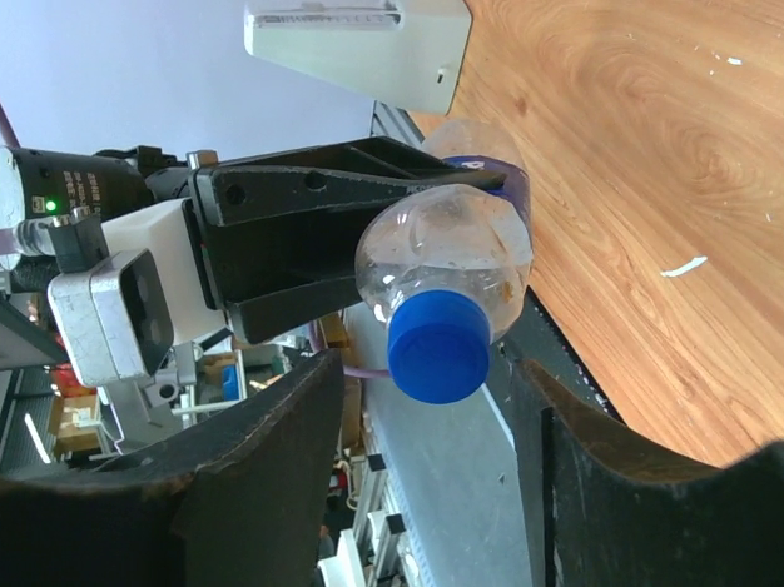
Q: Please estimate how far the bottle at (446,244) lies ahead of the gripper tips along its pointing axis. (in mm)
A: 44 mm
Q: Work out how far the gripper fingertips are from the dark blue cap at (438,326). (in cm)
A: 1.3 cm
